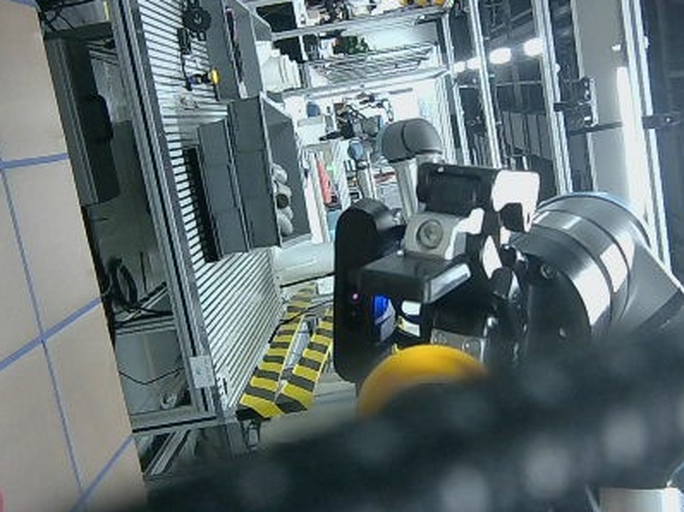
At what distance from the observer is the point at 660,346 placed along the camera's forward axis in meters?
0.138

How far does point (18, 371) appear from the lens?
3.387 feet

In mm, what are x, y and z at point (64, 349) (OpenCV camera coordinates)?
(-400, 135, 1176)

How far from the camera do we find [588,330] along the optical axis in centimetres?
31.6

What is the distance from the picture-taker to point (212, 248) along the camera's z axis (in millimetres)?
2041

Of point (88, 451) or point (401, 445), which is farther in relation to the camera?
point (88, 451)

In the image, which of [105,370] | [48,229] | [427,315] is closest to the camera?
[427,315]

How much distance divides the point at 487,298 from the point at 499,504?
0.146 metres

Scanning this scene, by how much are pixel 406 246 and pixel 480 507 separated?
0.407 feet

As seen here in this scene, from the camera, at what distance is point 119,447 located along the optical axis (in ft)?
4.333

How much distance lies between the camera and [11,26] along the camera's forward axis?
1152 millimetres

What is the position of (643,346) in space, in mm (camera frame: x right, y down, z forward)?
(50, 15, 130)

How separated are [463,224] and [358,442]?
129mm

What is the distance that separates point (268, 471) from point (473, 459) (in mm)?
32

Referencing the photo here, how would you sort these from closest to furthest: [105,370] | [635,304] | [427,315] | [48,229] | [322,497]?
[322,497] → [427,315] → [635,304] → [48,229] → [105,370]

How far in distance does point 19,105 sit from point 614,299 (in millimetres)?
984

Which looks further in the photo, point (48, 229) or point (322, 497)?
point (48, 229)

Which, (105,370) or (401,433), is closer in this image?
(401,433)

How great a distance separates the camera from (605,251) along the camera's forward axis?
1.281 feet

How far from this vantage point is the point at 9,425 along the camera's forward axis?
99.4 centimetres

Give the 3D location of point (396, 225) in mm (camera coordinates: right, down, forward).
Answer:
(26, -14, 380)

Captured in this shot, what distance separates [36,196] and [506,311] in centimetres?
101.3

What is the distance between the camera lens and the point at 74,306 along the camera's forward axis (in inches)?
48.46
